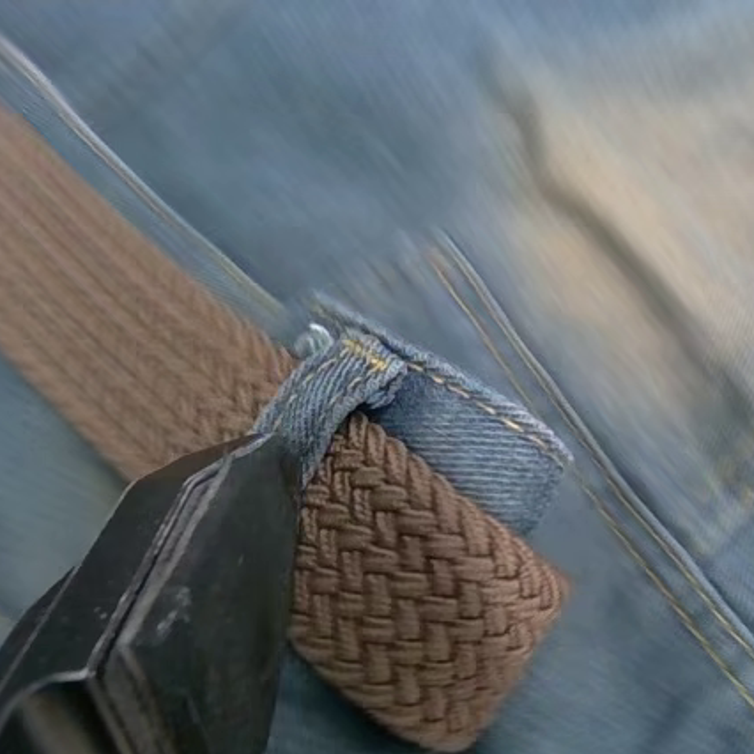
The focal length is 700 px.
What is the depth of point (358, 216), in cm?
14.6
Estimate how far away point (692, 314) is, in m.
0.141
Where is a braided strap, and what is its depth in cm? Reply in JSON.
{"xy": [427, 606], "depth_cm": 9.8}
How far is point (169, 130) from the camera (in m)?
0.155
